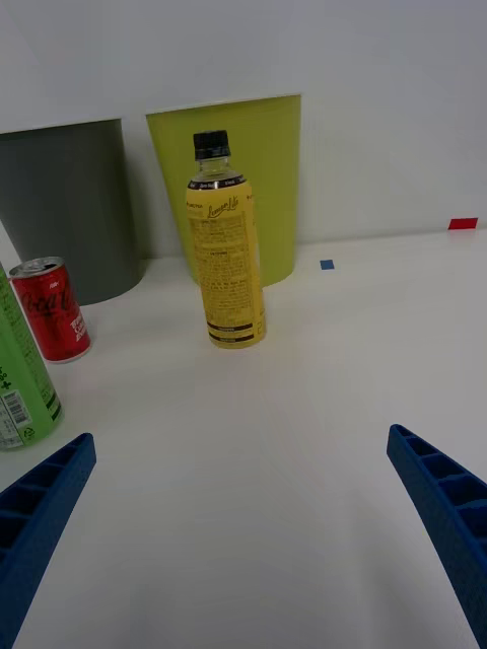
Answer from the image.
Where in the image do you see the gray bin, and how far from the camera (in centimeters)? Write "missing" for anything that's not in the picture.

(x=66, y=209), 48.7 centimetres

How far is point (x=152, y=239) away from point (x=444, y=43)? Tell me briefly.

The distance from point (x=152, y=239) to point (x=444, y=43) is 51.2 centimetres.

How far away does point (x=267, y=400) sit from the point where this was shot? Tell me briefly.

Along the camera's viewing axis, point (x=267, y=400) is 34.2 centimetres out.

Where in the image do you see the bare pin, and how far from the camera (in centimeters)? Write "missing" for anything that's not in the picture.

missing

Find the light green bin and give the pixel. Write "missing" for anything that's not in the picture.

(x=260, y=161)

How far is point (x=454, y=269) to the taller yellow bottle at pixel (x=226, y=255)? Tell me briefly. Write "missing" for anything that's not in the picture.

As the crow flies, point (x=454, y=269) to the taller yellow bottle at pixel (x=226, y=255) is 34.4 centimetres.

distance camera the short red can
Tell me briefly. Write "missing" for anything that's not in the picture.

Relative to the camera, the short red can sits at a depth of 40.0 centimetres.

